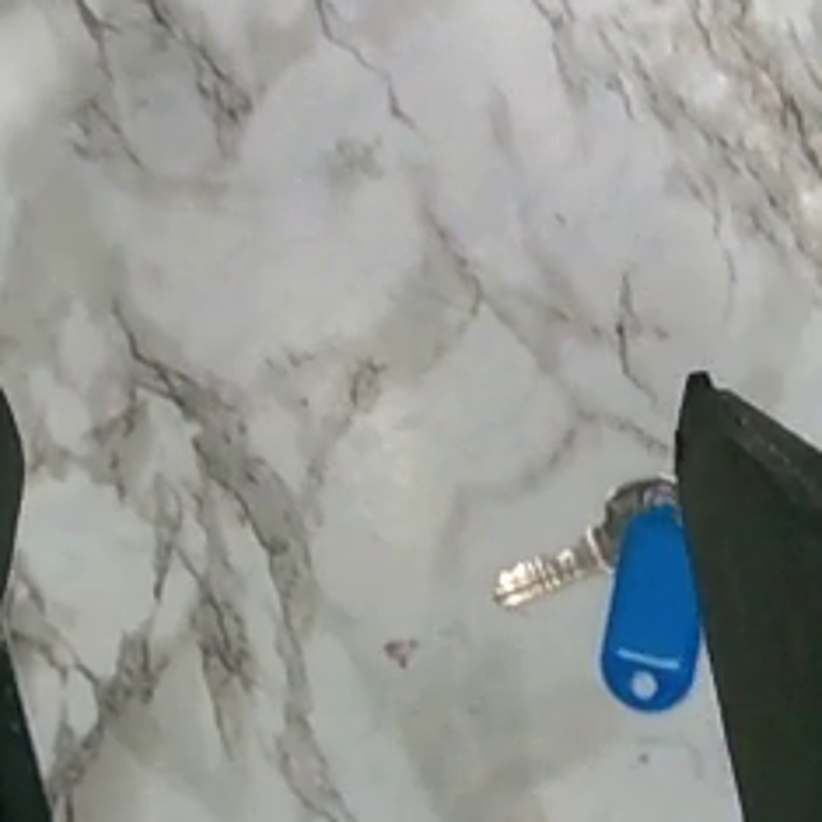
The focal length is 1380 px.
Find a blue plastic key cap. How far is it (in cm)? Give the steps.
Pixel: (652, 638)
Opposite edges: (652, 505), (652, 711)
Apparent size = 711 - 505 = 206 px
True size ~ 4.8 cm
Distance from the camera = focal length * true size / apparent size = 1380 * 4.8 / 206 = 32.2 cm
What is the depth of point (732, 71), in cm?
35.1
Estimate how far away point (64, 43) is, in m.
0.42
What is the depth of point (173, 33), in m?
0.41
